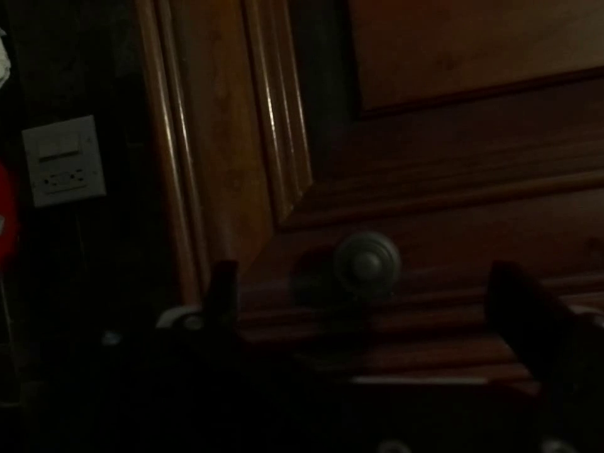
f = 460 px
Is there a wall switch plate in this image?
Yes.
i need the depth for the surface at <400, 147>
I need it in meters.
0.213
